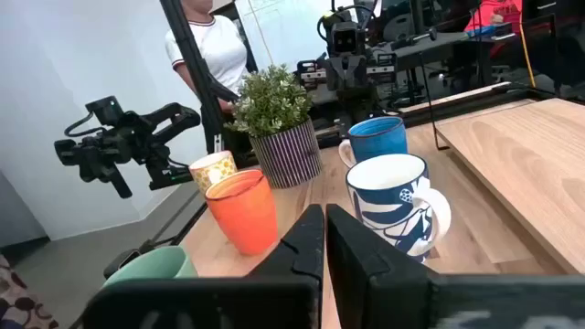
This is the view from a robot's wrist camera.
<question>Numbering the items starting from the image's left edge, which gets number 1, the blue mug at (403, 209) or the green mug at (165, 263)?</question>
<answer>the green mug</answer>
<question>In the camera's view, should the gripper head right or left to get from the blue mug at (403, 209) to the green mug at (165, 263)?</question>
<answer>left</answer>
